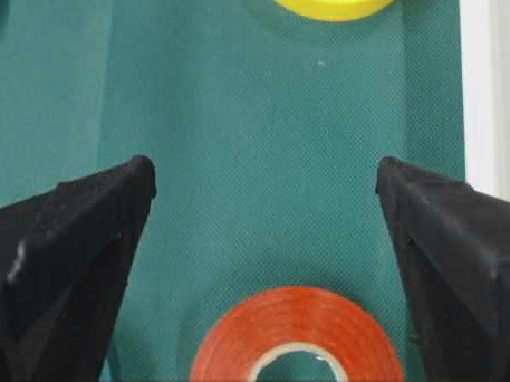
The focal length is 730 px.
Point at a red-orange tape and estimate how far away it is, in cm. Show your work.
Position in the image: (281, 320)
Edge pixels: (208, 335), (385, 335)
Size in pixels = 385 − 208 = 177 px
Real size ≈ 6.1 cm
Distance = focal length × real size / size in pixels = 730 × 6.1 / 177 = 25.2 cm
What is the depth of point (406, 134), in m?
0.28
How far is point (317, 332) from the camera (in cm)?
25.0
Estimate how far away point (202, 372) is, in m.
0.25
